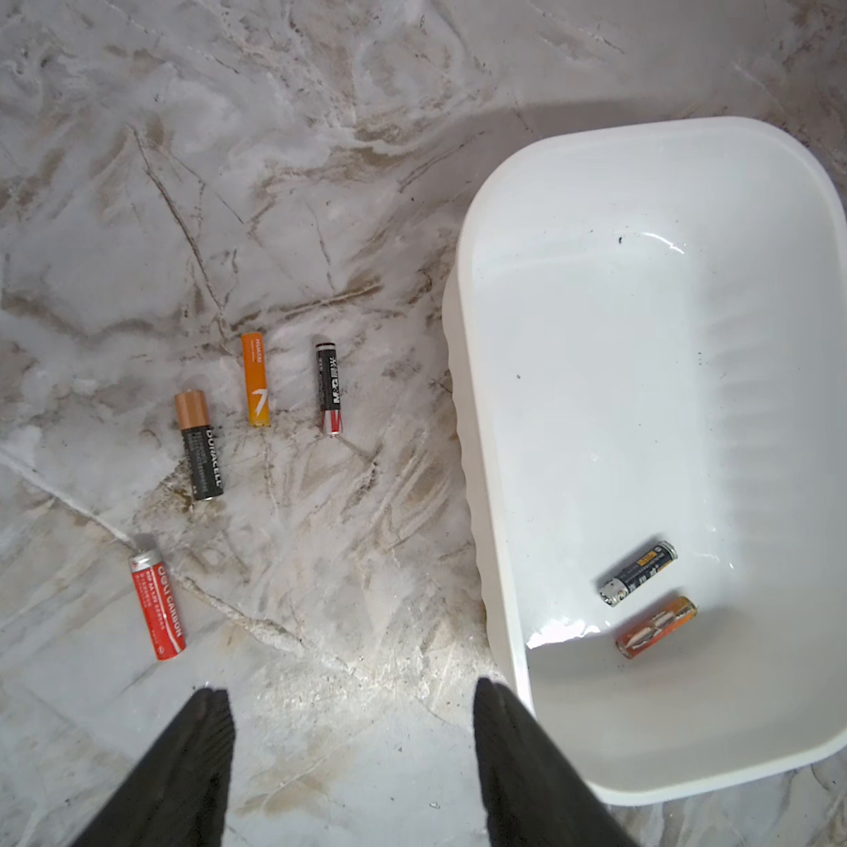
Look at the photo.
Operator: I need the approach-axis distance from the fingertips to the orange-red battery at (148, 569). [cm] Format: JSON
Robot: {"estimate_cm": 11.0}
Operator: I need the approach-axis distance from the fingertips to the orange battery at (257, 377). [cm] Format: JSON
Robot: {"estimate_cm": 15.5}
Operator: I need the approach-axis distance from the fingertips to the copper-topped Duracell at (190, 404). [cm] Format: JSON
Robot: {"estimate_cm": 14.5}
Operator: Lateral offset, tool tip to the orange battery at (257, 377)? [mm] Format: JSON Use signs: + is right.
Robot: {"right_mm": -47}
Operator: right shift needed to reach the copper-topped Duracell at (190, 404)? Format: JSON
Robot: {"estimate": false}
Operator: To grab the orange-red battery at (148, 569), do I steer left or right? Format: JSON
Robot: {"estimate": "left"}
